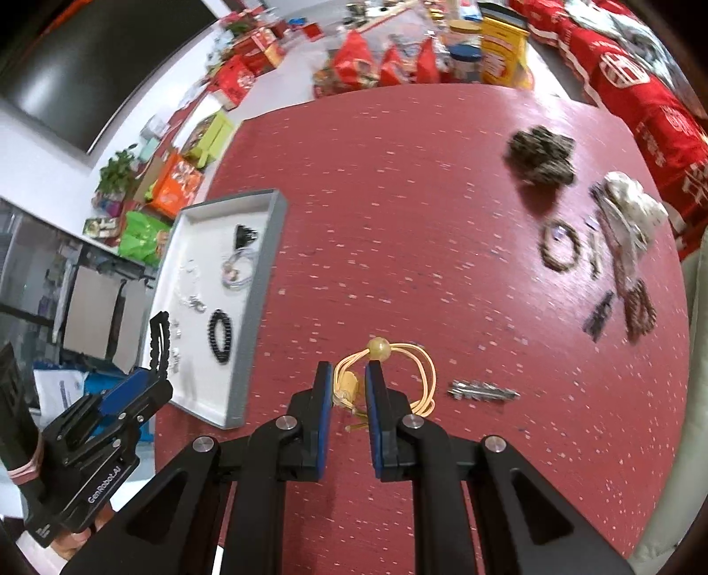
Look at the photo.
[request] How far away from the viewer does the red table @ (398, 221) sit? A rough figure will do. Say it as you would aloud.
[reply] Two hundred eighty millimetres.
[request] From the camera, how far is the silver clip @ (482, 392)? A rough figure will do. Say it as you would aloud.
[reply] Two hundred six millimetres.
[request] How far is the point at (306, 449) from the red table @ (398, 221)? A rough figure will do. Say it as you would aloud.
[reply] Two hundred fifty-seven millimetres.
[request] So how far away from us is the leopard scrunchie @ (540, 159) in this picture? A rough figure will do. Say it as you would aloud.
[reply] Two hundred twelve millimetres.
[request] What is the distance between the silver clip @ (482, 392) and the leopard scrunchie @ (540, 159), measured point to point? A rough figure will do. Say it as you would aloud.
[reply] Two hundred fifty-four millimetres.
